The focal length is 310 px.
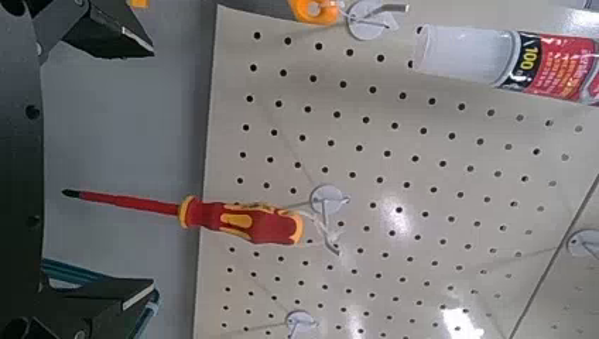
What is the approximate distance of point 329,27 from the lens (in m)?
0.274

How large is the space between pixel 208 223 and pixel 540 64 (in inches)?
9.83

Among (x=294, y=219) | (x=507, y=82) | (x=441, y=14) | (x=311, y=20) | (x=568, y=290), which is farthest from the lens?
(x=568, y=290)

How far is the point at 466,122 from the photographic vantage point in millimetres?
294

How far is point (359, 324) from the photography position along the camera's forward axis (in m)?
0.382

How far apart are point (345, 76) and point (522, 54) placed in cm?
14.1

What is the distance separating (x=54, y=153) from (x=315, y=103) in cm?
31.7

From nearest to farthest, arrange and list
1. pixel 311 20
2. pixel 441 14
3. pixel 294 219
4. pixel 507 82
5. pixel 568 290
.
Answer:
pixel 507 82
pixel 311 20
pixel 294 219
pixel 441 14
pixel 568 290

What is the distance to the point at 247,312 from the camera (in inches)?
15.19

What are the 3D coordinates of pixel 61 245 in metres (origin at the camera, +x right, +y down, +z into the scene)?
(-0.319, 0.096, 0.405)

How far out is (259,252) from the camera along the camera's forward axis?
13.97 inches

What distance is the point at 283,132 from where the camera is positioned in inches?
12.09

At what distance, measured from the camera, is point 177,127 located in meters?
0.341

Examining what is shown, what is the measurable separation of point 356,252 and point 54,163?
374 millimetres

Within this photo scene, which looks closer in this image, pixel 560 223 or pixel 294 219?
pixel 294 219

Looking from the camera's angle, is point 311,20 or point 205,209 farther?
point 205,209

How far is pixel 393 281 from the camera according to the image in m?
0.359

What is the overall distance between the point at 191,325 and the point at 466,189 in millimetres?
406

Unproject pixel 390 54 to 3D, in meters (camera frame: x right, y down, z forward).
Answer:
(0.081, -0.109, 0.278)

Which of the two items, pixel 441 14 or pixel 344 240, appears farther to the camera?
pixel 344 240

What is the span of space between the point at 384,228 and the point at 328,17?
0.220 meters

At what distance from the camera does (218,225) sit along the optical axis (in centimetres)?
24.4

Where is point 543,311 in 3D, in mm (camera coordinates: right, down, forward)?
(289, 166, 363)
